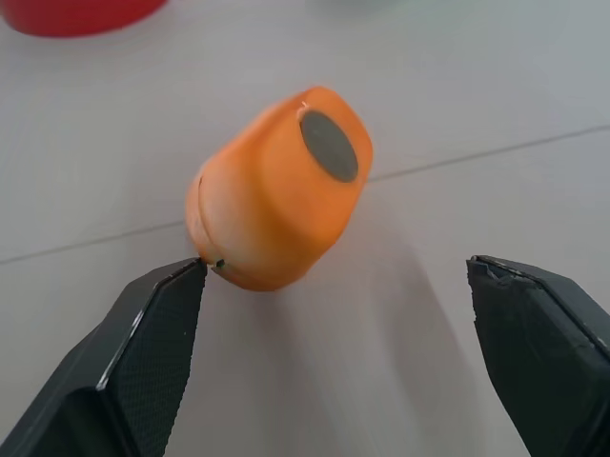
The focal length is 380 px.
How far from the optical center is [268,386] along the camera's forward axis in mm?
105

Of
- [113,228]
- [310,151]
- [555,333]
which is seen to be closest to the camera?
[555,333]

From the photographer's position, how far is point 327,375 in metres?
0.107

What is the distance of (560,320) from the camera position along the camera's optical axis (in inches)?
2.54

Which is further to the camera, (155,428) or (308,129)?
(308,129)

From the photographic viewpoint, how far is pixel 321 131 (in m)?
0.105

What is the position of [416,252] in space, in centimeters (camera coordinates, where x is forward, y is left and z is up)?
(13.1, -4.1, -0.7)

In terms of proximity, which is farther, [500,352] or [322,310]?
[322,310]

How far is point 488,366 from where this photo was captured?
8.5 cm

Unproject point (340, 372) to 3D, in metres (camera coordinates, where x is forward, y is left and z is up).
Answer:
(0.108, -0.012, -0.041)

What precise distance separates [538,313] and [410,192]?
0.086 meters

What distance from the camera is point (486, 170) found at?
159 mm

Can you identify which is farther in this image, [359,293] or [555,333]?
[359,293]

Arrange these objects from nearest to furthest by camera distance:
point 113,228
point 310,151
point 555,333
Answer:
point 555,333
point 310,151
point 113,228

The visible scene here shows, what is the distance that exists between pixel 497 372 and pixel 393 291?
0.145 feet

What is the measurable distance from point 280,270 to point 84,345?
45mm

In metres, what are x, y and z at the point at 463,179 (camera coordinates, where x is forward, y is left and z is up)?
(0.155, -0.068, 0.022)

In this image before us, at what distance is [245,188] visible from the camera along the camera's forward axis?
0.089 m

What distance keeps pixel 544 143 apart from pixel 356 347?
0.442ft

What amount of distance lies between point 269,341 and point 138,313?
5.3 cm

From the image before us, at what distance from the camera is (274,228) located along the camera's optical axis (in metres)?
0.088

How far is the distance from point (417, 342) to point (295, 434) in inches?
1.72

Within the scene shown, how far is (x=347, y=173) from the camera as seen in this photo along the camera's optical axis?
105 millimetres
